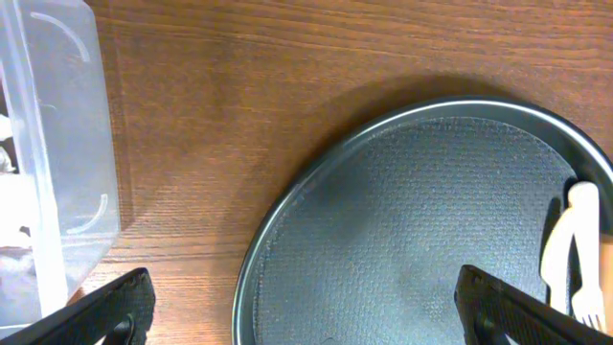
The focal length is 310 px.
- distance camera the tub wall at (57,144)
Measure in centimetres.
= 20.1
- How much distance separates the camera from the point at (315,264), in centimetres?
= 25.9
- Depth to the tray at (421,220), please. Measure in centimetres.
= 26.5
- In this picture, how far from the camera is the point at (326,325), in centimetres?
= 27.3
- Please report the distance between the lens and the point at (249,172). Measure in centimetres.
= 23.7
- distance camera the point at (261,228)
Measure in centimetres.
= 22.7
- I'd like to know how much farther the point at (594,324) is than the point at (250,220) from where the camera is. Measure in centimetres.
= 5.6
